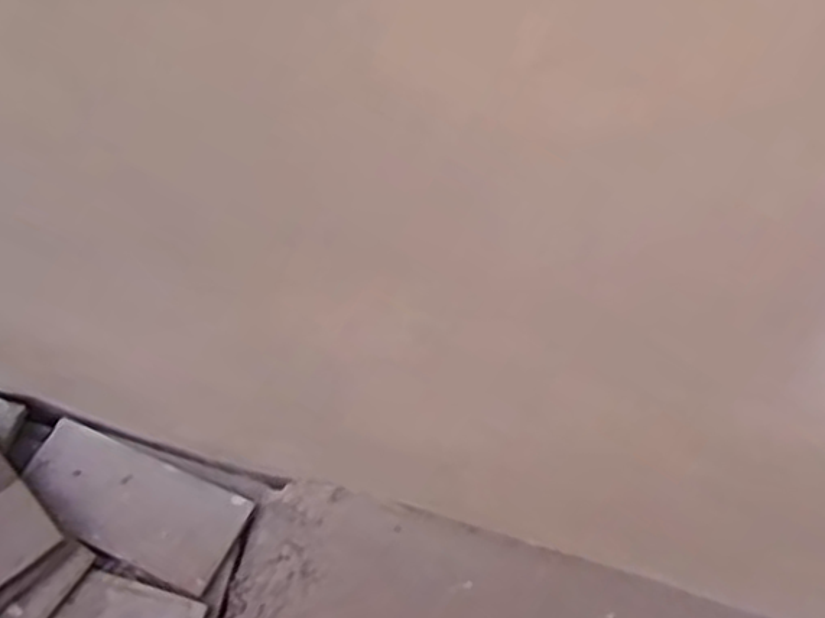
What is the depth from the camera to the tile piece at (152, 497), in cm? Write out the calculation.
Opposite edges: (33, 455), (229, 552)
Physical size across the line of sight ≈ 18.0 cm
Size in the image = √((229 - 33)² + (552 - 455)²) = 219 px
Focal length ≈ 1010 px
Distance = focal length × physical size / size in the image = 1010 × 18.0 / 219 = 83.0 cm
